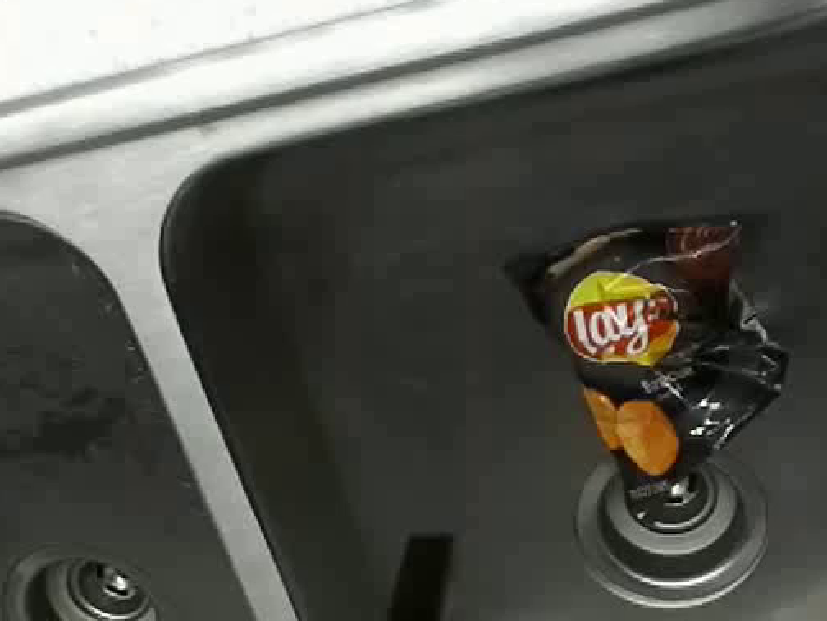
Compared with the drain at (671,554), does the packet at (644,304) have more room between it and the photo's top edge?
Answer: no
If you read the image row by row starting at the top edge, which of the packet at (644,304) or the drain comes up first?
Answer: the packet
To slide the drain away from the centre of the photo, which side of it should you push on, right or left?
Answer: left
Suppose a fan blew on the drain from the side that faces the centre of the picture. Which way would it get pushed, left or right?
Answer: right
